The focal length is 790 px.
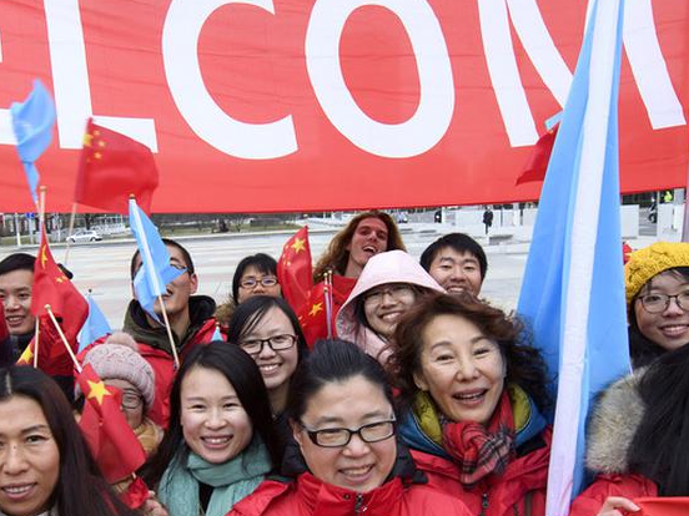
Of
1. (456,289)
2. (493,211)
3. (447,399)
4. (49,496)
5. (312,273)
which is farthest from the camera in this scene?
(493,211)

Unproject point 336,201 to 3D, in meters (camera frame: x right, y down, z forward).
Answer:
(-0.04, -0.26, 3.92)

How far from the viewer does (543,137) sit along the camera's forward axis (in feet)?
13.0

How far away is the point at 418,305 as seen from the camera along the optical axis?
245cm

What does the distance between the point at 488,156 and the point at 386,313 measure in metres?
1.44

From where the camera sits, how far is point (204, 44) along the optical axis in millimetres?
4023

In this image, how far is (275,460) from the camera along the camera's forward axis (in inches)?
97.3

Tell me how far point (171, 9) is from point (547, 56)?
1.89m

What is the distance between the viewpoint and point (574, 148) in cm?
234

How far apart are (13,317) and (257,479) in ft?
6.30

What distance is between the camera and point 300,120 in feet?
13.2

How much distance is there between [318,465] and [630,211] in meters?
23.9

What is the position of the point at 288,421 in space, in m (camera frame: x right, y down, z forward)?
(-0.16, 0.49, 2.31)

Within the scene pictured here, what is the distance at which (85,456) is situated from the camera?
1.94 metres

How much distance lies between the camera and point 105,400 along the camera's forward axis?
227 centimetres

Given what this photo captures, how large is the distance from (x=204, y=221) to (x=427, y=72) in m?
49.2

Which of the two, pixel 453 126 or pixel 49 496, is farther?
pixel 453 126

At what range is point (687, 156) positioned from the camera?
4212mm

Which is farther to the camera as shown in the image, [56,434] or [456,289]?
[456,289]

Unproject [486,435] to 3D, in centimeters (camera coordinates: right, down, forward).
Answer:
(40, 51, 223)

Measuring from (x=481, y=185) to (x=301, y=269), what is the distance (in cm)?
105

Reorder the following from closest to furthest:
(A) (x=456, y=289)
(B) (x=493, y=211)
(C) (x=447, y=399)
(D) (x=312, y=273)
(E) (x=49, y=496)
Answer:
(E) (x=49, y=496), (C) (x=447, y=399), (A) (x=456, y=289), (D) (x=312, y=273), (B) (x=493, y=211)
